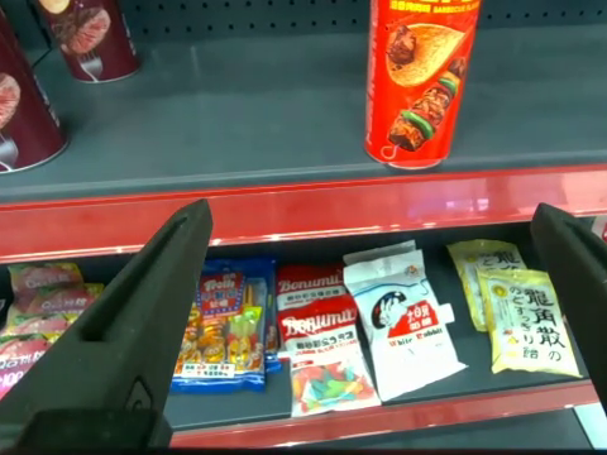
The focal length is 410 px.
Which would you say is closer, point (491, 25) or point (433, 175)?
point (433, 175)

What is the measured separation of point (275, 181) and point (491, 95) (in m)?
0.236

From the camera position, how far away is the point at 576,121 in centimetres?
33.4

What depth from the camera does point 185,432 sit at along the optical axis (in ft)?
1.892

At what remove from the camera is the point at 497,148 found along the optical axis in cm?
30.6

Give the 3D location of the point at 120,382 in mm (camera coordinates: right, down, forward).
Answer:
(-33, 28, 77)

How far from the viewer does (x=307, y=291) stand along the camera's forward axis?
68.2 centimetres

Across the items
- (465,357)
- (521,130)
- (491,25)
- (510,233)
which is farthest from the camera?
(510,233)

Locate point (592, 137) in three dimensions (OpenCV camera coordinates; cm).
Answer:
(23.4, -7.3, 31.3)

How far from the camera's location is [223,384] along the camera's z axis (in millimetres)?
603

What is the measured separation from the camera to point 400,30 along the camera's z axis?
23.3 centimetres

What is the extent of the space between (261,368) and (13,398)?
1.861 feet

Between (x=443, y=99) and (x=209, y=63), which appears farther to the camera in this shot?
(x=209, y=63)

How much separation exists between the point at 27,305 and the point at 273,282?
45.8 centimetres

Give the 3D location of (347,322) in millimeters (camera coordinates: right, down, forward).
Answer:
(68, 148, 630)

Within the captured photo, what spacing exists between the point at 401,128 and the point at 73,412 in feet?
0.801

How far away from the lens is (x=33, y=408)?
6.9 centimetres

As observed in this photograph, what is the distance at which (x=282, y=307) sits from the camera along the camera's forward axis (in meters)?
0.666

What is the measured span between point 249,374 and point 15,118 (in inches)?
16.85

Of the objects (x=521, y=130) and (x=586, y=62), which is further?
(x=586, y=62)

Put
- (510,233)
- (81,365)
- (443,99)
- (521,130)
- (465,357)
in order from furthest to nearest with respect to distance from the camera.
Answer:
(510,233)
(465,357)
(521,130)
(443,99)
(81,365)

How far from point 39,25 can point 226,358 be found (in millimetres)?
476

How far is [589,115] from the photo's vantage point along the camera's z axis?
1.118ft
